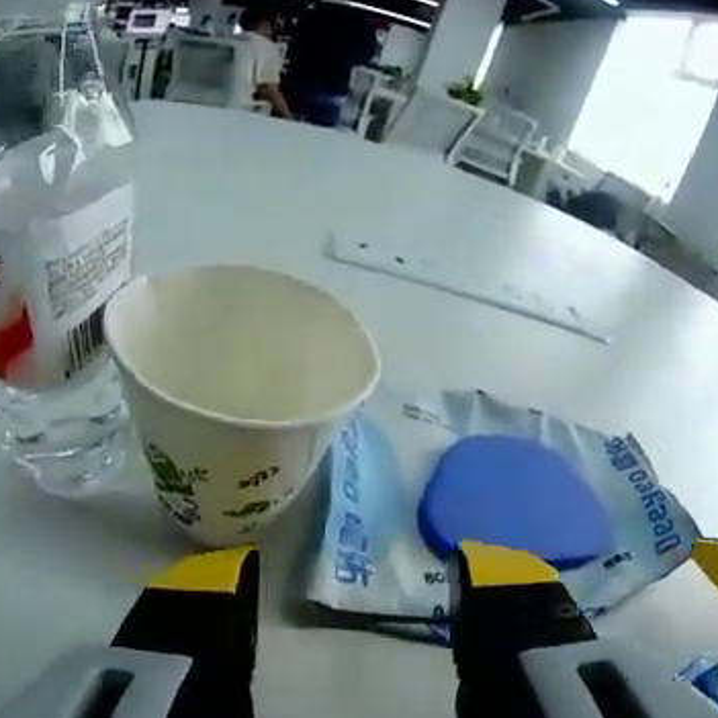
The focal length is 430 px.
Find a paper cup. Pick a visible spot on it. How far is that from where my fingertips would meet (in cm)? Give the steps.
Where the fingertips would meet: pixel (329, 533), depth ≈ 12.4 cm
Paper cup: pixel (246, 365), depth ≈ 14.7 cm
Forward = object depth − fingertip depth = 14.7 − 12.4 = 2.3 cm
Right of the fingertips ≈ -2.9 cm
Down from the fingertips ≈ -5.1 cm
Distance = √(forward² + right² + down²) = √(2.3² + (-2.9)² + (-5.1)²) = 6.3 cm
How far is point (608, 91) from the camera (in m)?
2.738
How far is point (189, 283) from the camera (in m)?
0.130
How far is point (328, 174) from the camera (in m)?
0.522
